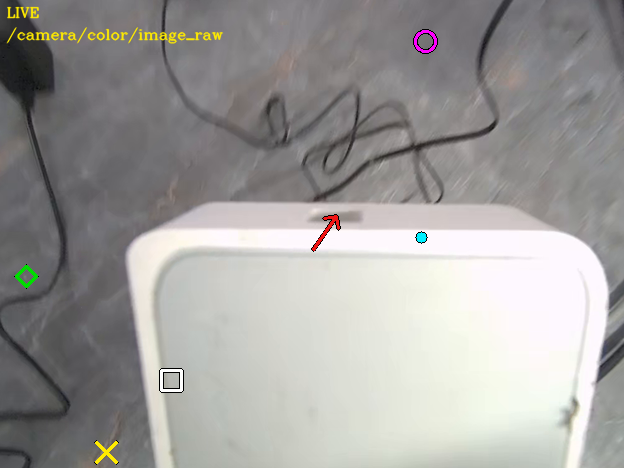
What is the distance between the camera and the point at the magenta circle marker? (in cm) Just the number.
33.9
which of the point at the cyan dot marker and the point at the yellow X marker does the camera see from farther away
point at the yellow X marker
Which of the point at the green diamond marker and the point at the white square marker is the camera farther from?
point at the green diamond marker
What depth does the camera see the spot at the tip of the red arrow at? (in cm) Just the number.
6.7
